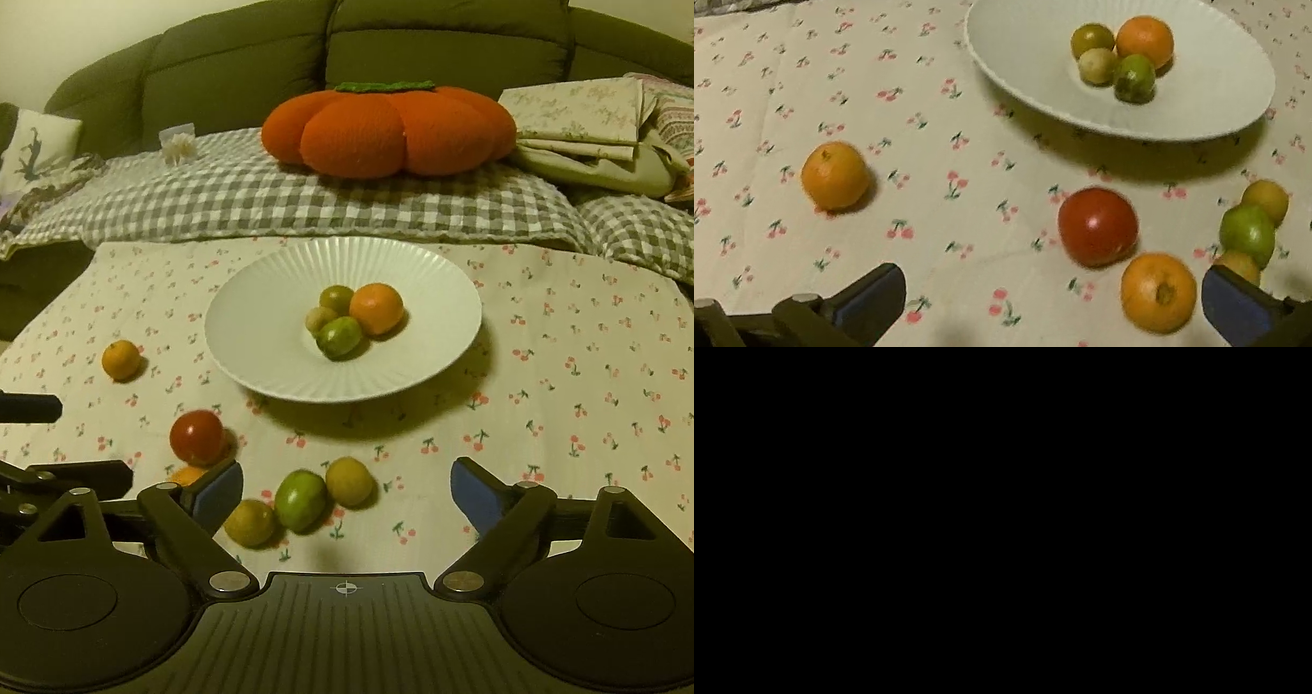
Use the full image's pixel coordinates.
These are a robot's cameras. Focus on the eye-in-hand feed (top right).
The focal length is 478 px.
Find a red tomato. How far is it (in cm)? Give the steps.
Location: (1097, 227)
Edge pixels: (1082, 189), (1114, 263)
Size in the image = sqrt((1114 - 1082)**2 + (263 - 189)**2) = 81 px
Real size ~ 3.7 cm
Depth = focal length * real size / size in the image = 478 * 3.7 / 81 = 21.8 cm
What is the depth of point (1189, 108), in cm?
29.7
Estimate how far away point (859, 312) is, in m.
0.11
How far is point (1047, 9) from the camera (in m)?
0.35
